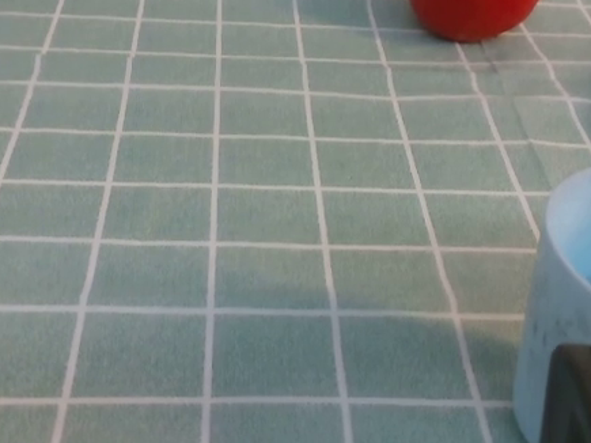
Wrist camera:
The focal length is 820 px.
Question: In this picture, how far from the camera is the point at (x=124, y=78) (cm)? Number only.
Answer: 47.6

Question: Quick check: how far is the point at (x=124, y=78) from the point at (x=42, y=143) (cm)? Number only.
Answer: 7.4

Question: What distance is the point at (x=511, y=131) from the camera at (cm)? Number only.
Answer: 45.7

